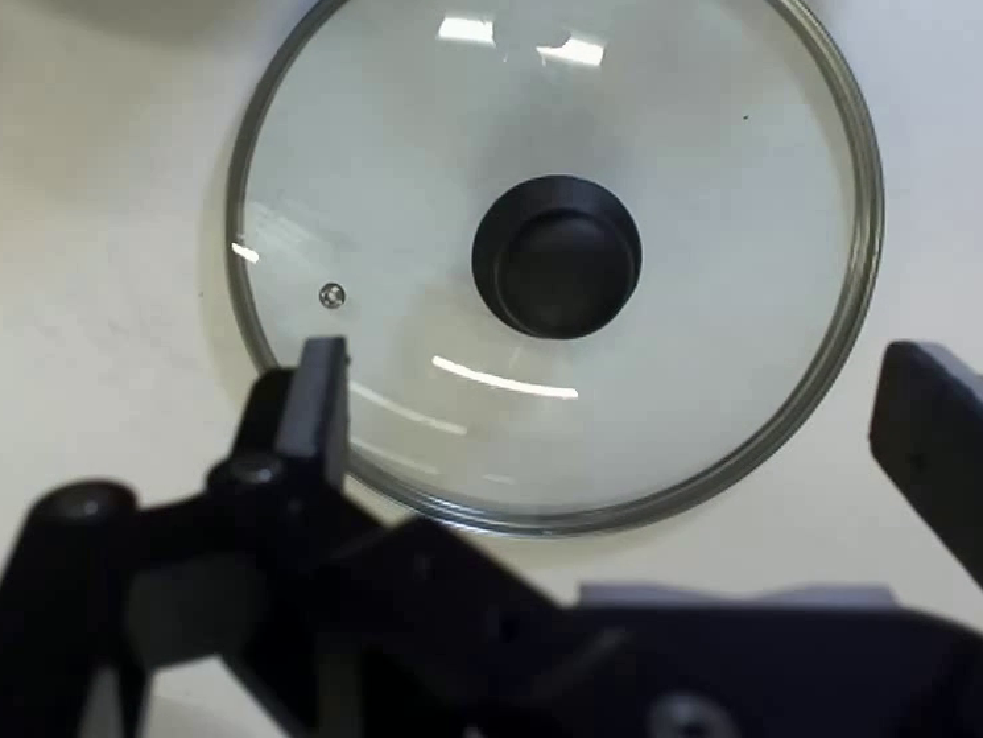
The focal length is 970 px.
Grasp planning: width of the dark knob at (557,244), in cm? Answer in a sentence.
To grasp the dark knob at (557,244), the gripper must open about 5.9 cm.
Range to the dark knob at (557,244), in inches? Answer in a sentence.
Looking through the camera, the dark knob at (557,244) is about 13.2 in away.
